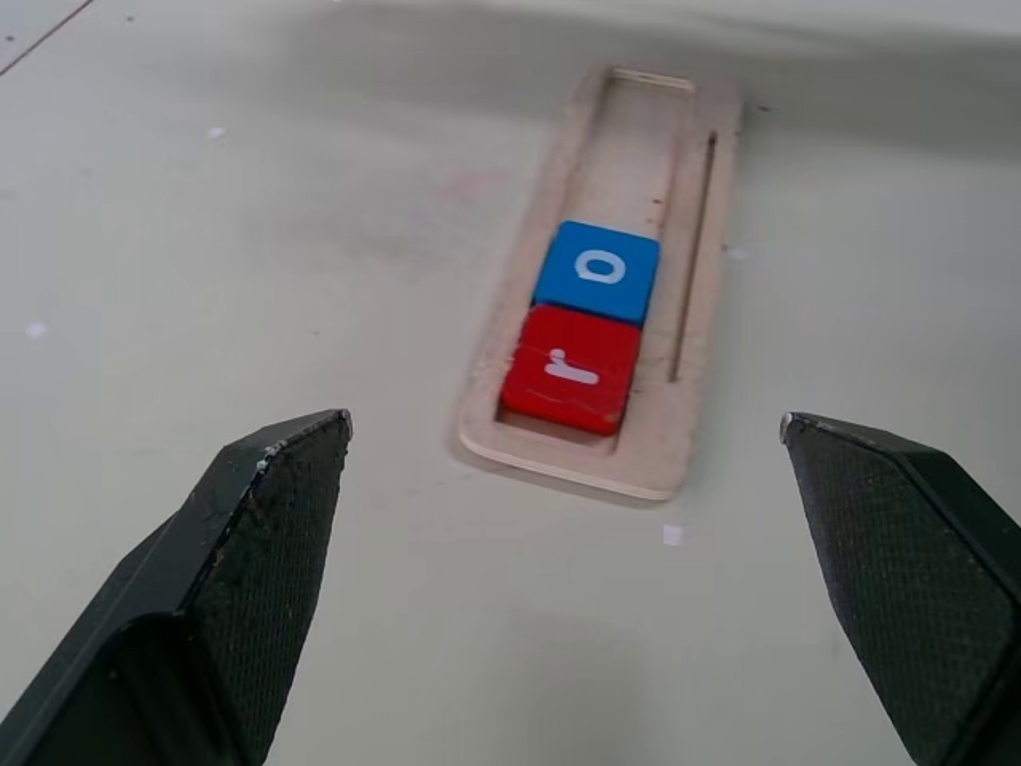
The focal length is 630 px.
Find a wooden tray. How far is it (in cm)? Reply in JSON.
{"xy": [643, 155], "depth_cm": 21.1}
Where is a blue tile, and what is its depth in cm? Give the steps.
Position in the image: (597, 270)
Edge pixels: (547, 260), (651, 284)
Size in the image = √((651 - 547)² + (284 - 260)²) = 107 px
Physical size ≈ 3.0 cm
Distance = focal length × physical size / size in the image = 630 × 3.0 / 107 = 17.7 cm
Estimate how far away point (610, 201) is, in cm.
20.1
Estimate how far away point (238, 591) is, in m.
0.07
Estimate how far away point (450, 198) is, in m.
0.20
